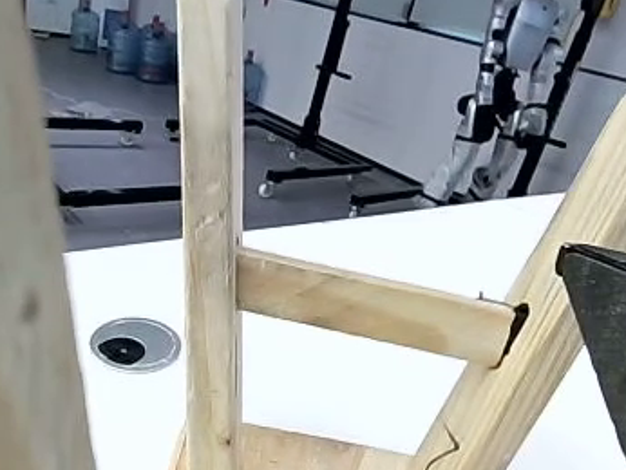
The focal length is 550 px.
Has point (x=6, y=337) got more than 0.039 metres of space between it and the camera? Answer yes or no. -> Yes.
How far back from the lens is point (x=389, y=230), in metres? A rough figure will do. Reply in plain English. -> From the viewpoint of this photo, point (x=389, y=230) is 0.65 metres away.
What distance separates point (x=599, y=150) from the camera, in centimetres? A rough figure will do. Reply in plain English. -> From the viewpoint of this photo, point (x=599, y=150) is 17 centimetres away.
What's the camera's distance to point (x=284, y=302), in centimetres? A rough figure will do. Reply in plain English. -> The depth of point (x=284, y=302) is 19 centimetres.
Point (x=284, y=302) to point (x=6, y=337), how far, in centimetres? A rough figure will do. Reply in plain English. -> distance from point (x=284, y=302) to point (x=6, y=337) is roughly 13 centimetres
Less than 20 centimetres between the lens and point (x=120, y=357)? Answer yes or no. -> No.
